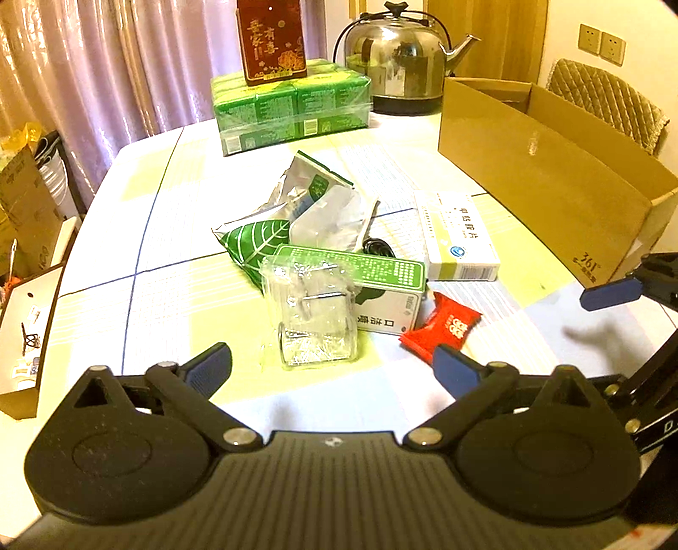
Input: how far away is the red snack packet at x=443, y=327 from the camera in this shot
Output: 9.0 inches.
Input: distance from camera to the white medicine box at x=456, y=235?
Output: 11.6 inches.
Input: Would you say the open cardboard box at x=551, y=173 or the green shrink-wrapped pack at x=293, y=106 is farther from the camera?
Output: The green shrink-wrapped pack.
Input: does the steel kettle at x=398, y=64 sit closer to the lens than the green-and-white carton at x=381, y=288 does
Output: No.
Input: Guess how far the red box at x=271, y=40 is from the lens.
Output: 16.0 inches.
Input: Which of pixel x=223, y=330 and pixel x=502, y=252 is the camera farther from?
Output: Pixel x=502, y=252.
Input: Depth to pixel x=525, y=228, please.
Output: 13.2 inches.
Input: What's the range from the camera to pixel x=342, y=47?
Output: 21.5 inches.
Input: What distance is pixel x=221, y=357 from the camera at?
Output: 4.8 inches.
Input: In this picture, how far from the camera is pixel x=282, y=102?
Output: 17.4 inches.
